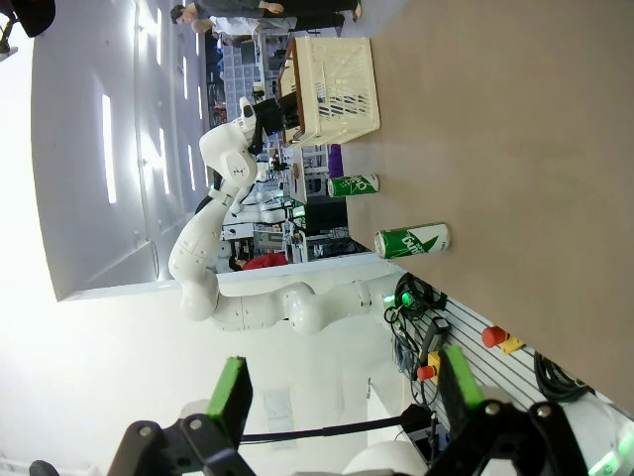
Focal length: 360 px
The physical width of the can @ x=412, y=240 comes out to 1.9 in.
